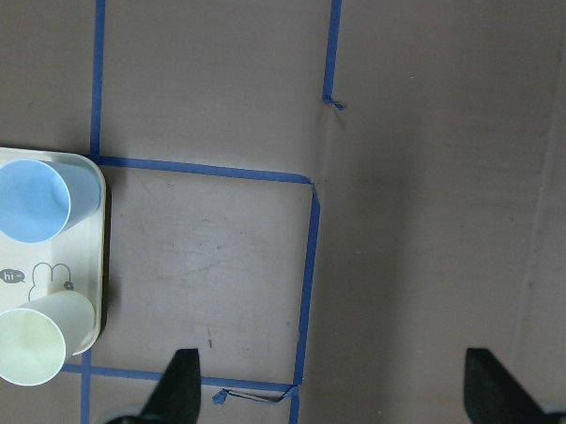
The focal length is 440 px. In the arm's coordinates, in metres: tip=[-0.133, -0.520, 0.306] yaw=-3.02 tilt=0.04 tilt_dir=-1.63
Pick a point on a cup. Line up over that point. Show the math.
Cup: pixel (42, 332)
Where the gripper would land: (314, 231)
Offset right in the image: about -0.300 m
Offset up in the image: about -0.103 m
Image right, in the arm's axes = (cos(yaw), sin(yaw)) = (cos(-3.02), sin(-3.02)) = (-0.993, -0.121)
Image up, in the arm's axes = (-sin(yaw), cos(yaw)) = (0.121, -0.993)
Move = offset right * image right + offset up * image up = -0.300 * (-0.993, -0.121) + (-0.103) * (0.121, -0.993) = (0.285, 0.139) m
Target = tip + move = (-0.133, -0.520) + (0.285, 0.139) = (0.152, -0.381) m
Distance to move = sqrt(0.285^2 + 0.139^2) = 0.317 m
Lined up before the move (within 0.02 m)? 0.317 >= 0.02, so no
